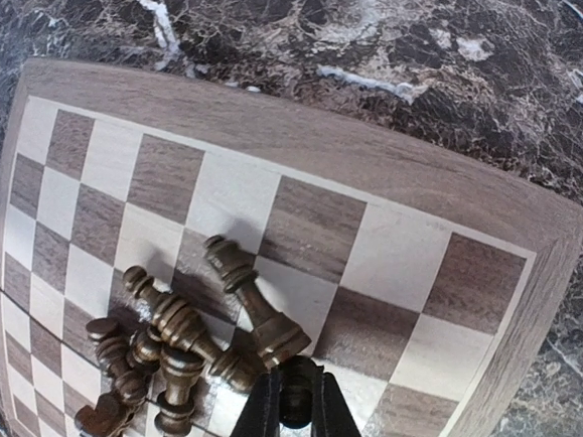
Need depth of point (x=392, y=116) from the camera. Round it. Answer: 13 cm
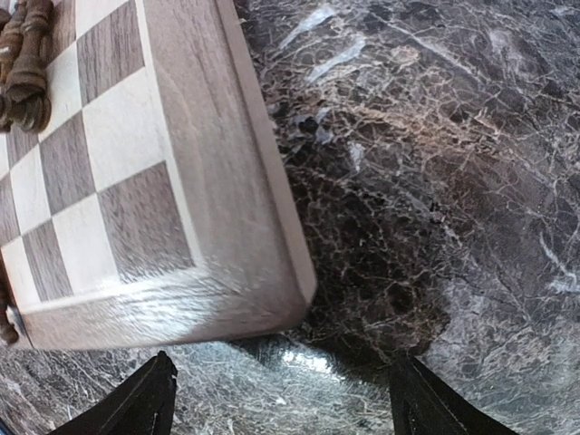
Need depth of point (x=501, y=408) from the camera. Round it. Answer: 9 cm
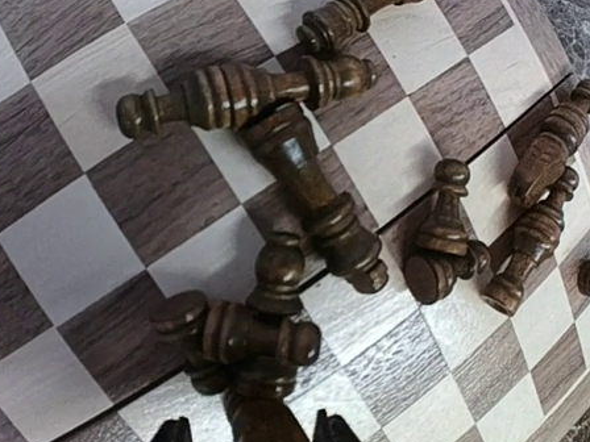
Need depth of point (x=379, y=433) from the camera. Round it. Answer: 14 cm
